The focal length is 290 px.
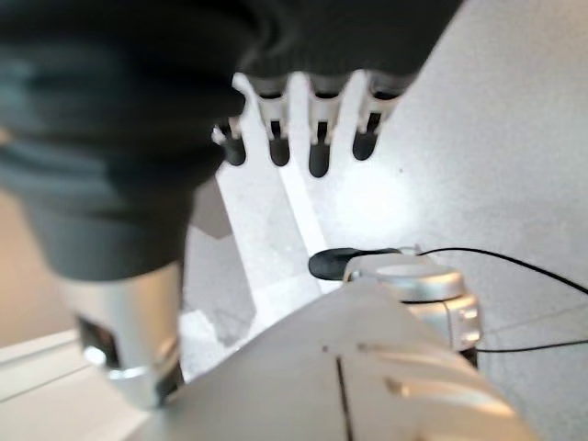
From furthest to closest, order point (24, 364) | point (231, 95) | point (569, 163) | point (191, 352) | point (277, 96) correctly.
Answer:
1. point (191, 352)
2. point (569, 163)
3. point (24, 364)
4. point (277, 96)
5. point (231, 95)

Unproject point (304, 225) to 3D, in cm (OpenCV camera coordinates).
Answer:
(5.2, -2.0, 64.4)

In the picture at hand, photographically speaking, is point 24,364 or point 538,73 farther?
point 538,73

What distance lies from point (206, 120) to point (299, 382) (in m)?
0.08

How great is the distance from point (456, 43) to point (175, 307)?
762 mm

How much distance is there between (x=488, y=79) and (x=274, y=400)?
724 millimetres

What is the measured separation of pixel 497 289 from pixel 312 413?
1.990 feet

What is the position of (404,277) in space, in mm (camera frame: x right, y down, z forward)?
(107, 37, 253)

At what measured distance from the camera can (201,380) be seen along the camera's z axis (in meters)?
0.10

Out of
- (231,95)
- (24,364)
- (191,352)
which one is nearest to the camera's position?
(231,95)

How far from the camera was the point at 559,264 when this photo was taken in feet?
1.68

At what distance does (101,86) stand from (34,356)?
59.2 centimetres

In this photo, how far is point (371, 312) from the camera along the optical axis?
0.501 feet

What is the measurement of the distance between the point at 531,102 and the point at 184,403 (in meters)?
0.74

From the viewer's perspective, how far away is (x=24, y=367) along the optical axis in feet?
1.45

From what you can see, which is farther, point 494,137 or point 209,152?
point 494,137

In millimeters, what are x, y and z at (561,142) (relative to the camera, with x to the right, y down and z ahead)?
(506, -166, 522)

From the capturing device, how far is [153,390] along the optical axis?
0.08 metres

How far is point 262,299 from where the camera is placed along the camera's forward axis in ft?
2.15

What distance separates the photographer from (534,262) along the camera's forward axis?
524mm

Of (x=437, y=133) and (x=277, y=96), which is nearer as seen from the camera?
(x=277, y=96)

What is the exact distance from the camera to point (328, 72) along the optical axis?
90mm

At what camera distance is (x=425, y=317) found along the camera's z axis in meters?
0.23
